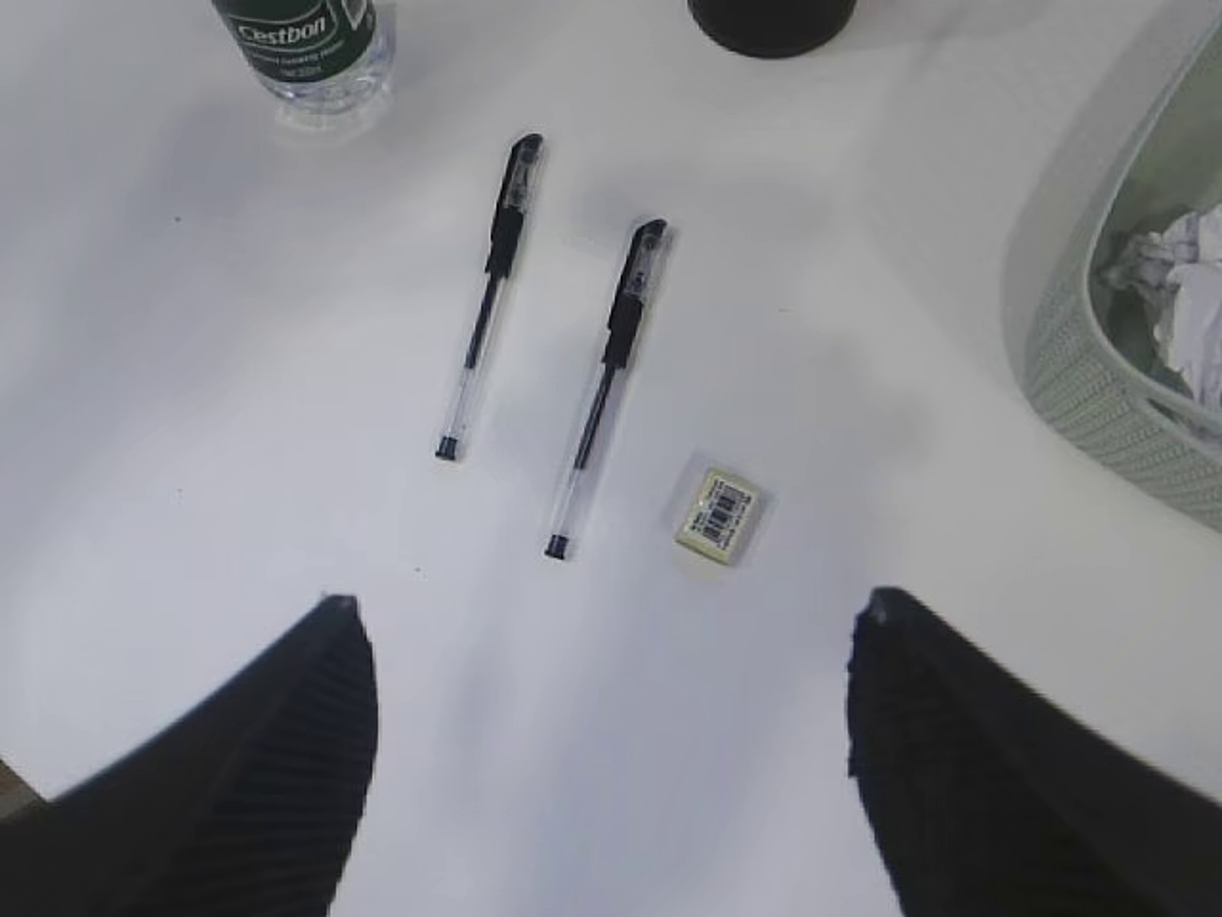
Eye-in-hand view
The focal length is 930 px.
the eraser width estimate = 2.8 centimetres.
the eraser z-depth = 36.0 centimetres.
